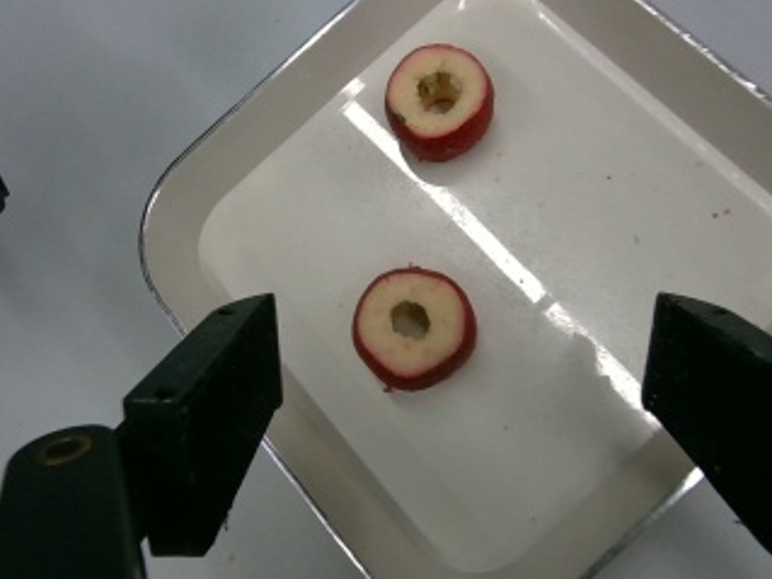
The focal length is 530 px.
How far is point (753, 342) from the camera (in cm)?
7.4
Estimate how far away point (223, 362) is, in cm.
7.6
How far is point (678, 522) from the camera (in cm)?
13.1
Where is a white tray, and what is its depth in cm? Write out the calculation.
Location: (644, 185)
Opposite edges: (282, 461), (714, 58)
Size in the image = √((714 - 282)² + (461 - 58)²) = 591 px
True size ≈ 15.0 cm
Depth = focal length × true size / size in the image = 530 × 15.0 / 591 = 13.5 cm
